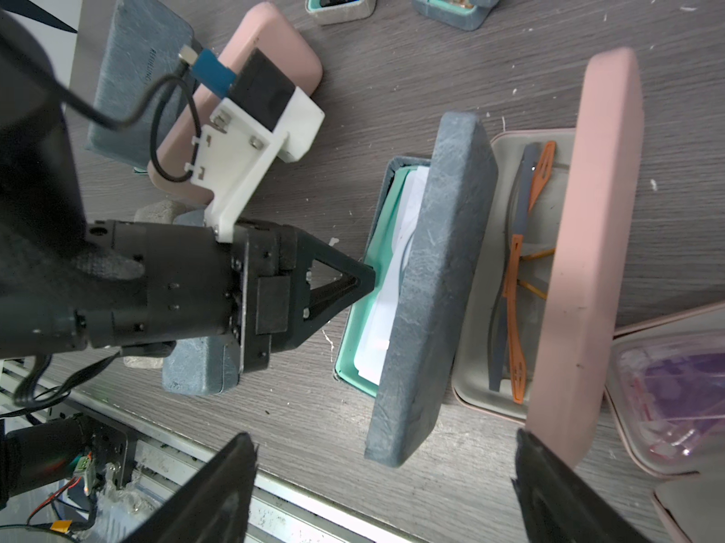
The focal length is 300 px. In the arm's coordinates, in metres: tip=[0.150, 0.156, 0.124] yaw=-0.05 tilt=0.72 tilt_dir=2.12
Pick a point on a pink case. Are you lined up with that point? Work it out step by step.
Pink case: at (588, 235)
Spot straight below the gripper: (473, 376)
Offset right in the image: about 0.059 m
Offset up in the image: about 0.065 m
Image right, in the arm's axes = (cos(yaw), sin(yaw)) = (cos(-0.05), sin(-0.05)) = (0.999, -0.050)
Image up, in the arm's axes = (-sin(yaw), cos(yaw)) = (0.050, 0.999)
Move = offset right * image right + offset up * image up = 0.059 * (0.999, -0.050) + 0.065 * (0.050, 0.999) = (0.062, 0.062) m
New position = tip + move = (0.150, 0.156) + (0.062, 0.062) = (0.212, 0.218) m
Distance to move = sqrt(0.062^2 + 0.062^2) = 0.088 m
Lined up (within 0.02 m)? 0.088 >= 0.02, so no
